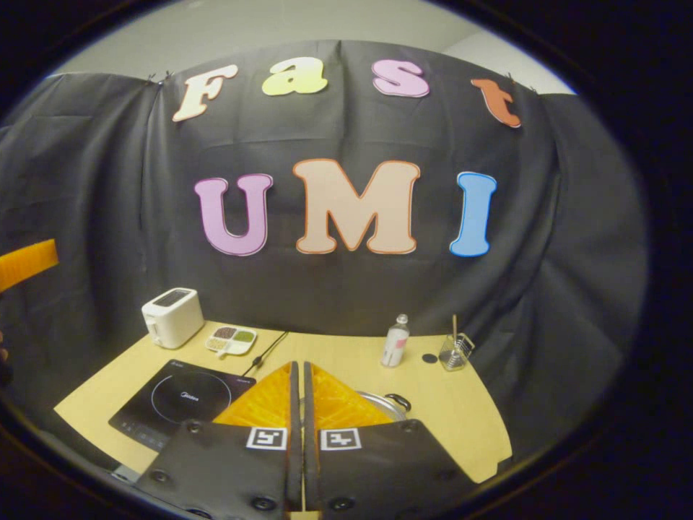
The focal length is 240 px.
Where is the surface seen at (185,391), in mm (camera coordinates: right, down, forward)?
(-352, 348, 354)

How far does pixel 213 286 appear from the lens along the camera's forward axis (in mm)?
738

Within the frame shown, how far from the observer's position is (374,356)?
69.2cm

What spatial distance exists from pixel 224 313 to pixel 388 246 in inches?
25.71

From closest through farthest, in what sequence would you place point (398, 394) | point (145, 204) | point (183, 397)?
point (183, 397), point (398, 394), point (145, 204)

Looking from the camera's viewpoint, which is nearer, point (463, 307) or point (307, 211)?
point (307, 211)

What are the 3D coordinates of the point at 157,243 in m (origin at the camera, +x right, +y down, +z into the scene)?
(-0.696, -0.077, 0.650)

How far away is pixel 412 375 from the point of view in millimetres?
596

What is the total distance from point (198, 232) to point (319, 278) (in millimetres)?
454

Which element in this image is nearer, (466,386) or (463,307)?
(466,386)

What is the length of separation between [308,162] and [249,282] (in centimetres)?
48.3

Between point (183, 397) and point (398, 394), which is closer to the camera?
point (183, 397)

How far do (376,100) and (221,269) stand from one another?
0.843m

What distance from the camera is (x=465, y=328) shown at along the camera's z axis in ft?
2.637

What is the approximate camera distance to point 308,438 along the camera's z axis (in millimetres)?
63

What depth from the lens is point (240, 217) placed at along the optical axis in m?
0.665

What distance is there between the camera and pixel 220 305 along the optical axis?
30.06 inches

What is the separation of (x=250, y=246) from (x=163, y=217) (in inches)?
14.60

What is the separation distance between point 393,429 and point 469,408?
623 millimetres

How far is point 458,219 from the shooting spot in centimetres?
68.7

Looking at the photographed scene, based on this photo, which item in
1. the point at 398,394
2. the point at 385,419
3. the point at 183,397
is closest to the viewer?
the point at 385,419

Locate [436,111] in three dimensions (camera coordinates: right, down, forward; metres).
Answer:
(0.332, -0.553, 0.583)

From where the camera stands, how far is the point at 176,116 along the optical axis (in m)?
0.506
